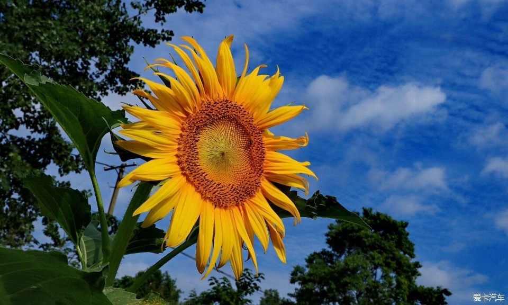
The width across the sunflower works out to 259 millimeters.
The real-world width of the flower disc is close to 114 millimeters.
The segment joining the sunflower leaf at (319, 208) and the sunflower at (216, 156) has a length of 126 millimeters.
